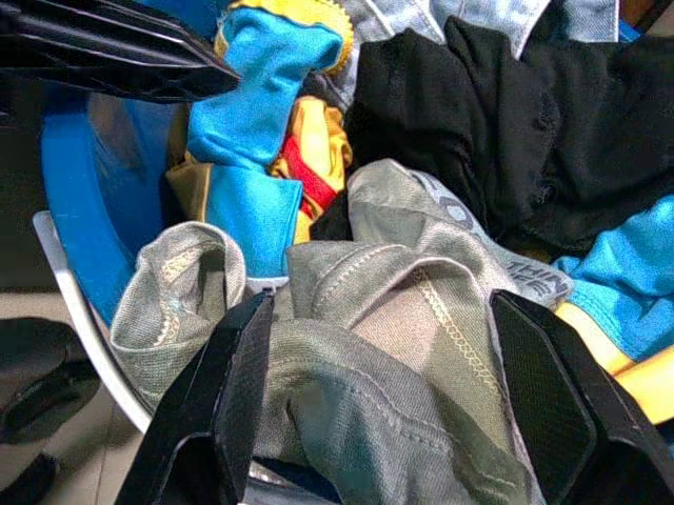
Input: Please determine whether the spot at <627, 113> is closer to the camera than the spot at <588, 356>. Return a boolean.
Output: False
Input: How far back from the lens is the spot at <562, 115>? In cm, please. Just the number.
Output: 20.1
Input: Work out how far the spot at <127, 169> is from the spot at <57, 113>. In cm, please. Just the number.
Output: 4.9
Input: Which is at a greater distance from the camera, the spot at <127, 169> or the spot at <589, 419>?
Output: spot at <127, 169>
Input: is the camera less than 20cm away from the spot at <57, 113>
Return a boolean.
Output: True
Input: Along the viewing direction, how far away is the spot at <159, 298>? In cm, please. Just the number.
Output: 11.8
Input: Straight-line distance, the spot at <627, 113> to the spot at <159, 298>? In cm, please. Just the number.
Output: 20.7
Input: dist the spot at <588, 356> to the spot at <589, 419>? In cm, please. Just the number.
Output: 1.5
